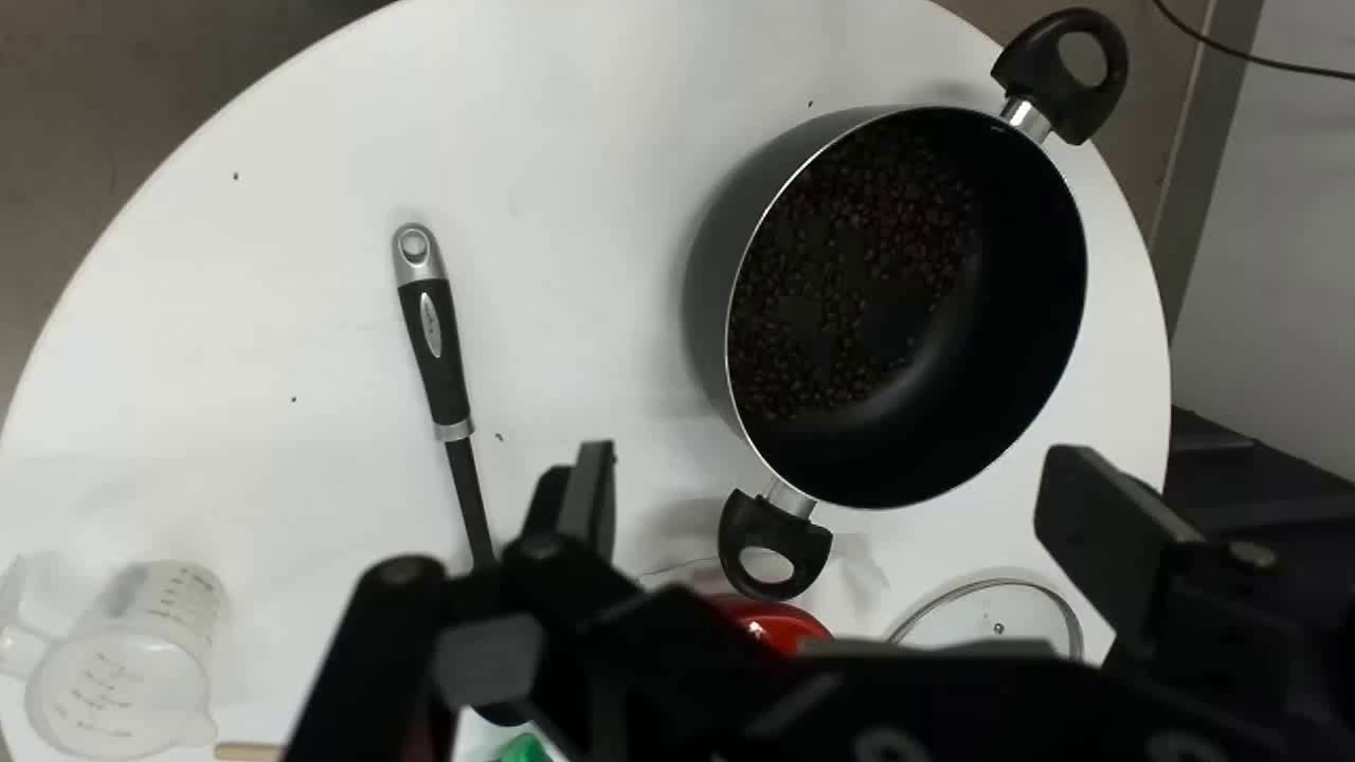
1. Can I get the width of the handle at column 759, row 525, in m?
about 0.07 meters
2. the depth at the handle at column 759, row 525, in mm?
about 515 millimeters
